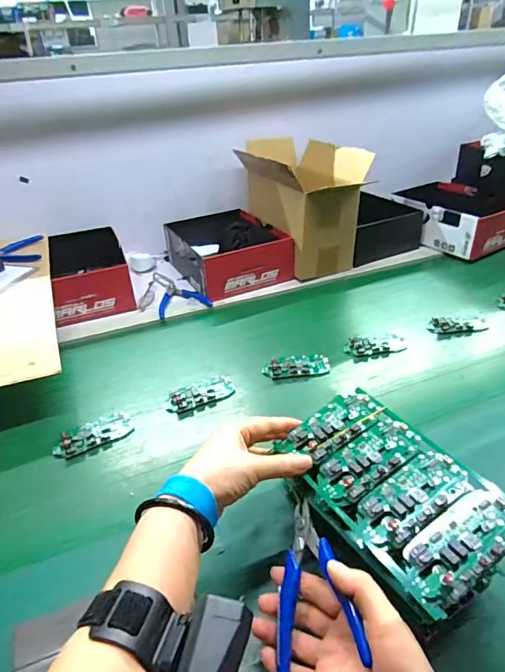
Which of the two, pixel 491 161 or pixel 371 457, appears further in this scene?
pixel 491 161

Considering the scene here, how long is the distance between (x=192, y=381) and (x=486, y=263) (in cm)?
67.9

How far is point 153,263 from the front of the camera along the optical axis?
1.021 m

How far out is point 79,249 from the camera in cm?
101.9

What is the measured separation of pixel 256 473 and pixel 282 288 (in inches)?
22.05

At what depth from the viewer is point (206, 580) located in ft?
1.417

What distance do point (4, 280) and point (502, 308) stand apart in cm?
83.9

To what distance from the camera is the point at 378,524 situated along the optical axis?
36.4 centimetres

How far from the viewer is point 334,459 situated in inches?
16.08

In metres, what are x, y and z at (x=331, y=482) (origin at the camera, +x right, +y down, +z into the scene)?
(0.067, 0.124, 0.398)

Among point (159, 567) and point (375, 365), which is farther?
point (375, 365)

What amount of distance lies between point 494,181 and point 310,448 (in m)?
0.859

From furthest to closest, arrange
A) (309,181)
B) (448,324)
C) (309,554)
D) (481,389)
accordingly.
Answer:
(309,181) → (448,324) → (481,389) → (309,554)

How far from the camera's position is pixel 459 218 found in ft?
3.038

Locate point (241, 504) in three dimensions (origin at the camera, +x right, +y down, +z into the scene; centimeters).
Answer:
(-1.2, 17.3, 48.1)

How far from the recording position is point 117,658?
256 mm

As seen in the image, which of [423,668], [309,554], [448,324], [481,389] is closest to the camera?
[423,668]

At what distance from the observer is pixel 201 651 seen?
0.267 metres

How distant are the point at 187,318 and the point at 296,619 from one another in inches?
22.14

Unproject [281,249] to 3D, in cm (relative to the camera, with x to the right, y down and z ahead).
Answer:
(5.5, -16.5, 88.6)

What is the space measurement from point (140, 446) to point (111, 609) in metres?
0.307

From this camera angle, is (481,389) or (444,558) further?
(481,389)

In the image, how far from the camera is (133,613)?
0.271 m
